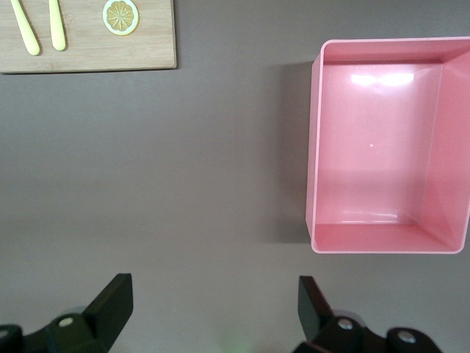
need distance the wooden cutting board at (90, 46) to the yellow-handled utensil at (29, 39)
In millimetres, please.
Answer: Around 101 mm.
